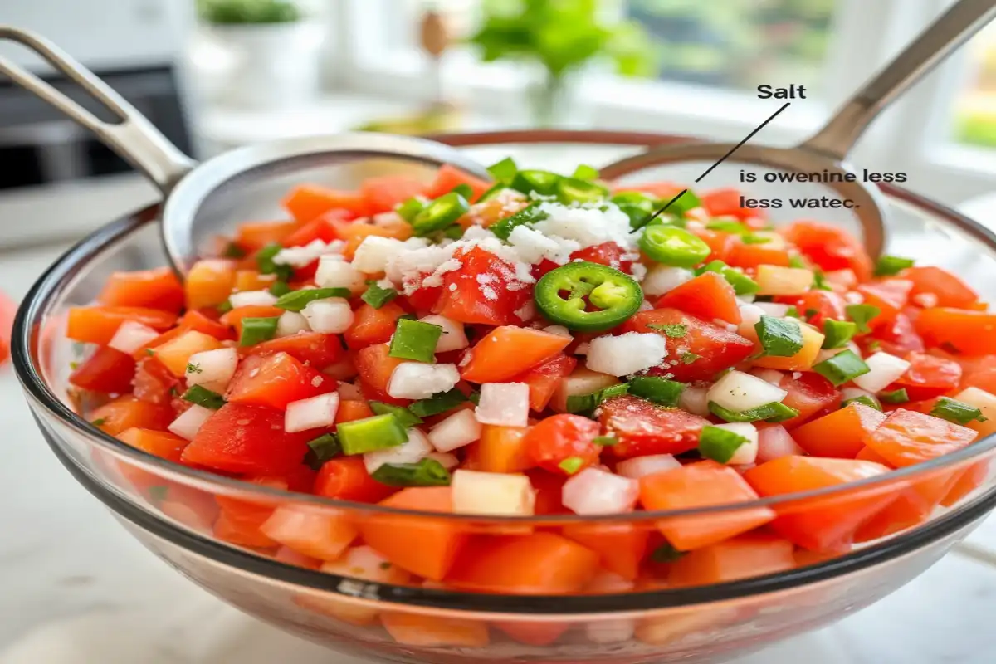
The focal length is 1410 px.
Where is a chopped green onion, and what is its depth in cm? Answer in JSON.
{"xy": [755, 413], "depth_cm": 28.1}
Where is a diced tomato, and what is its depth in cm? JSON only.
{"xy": [822, 512], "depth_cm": 23.3}
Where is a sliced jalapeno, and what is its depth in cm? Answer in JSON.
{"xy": [587, 295], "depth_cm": 29.6}
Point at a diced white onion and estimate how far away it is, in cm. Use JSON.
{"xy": [492, 494], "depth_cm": 25.3}
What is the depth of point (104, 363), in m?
0.33
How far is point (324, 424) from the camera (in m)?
0.28
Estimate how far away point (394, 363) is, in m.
0.29
